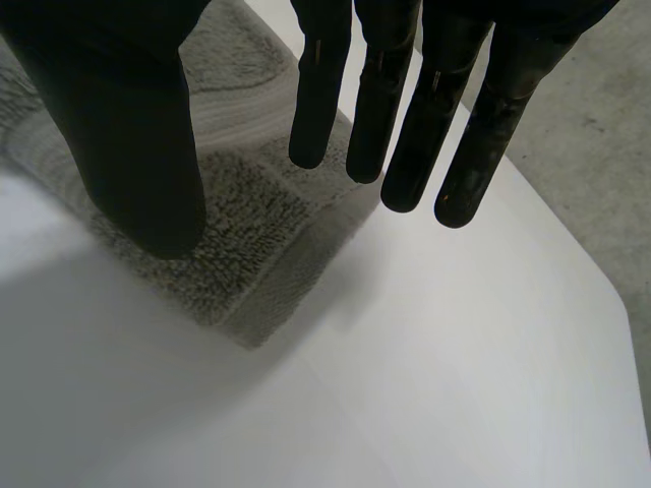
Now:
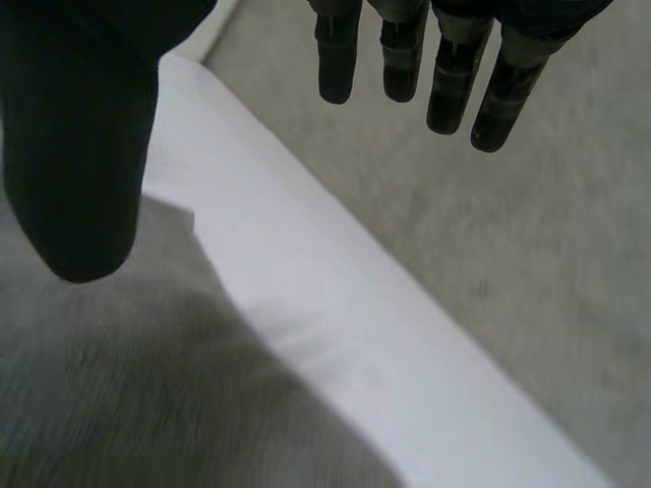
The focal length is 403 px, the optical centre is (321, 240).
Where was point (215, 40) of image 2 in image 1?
out of view
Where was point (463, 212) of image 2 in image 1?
out of view
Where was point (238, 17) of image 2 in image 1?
out of view
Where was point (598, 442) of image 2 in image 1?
[566, 188]
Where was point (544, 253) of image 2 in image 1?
out of view
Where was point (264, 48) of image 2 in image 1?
out of view
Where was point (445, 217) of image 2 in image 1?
out of view
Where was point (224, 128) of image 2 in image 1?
out of view
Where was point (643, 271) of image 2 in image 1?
out of view
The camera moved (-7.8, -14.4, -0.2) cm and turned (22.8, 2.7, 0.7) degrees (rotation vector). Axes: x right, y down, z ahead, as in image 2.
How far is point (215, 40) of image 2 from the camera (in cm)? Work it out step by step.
Match in image 1: out of view, so can't triangulate
Depth: about 89.6 cm
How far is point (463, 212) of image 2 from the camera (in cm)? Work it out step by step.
Match in image 1: out of view, so can't triangulate
Depth: about 66.3 cm
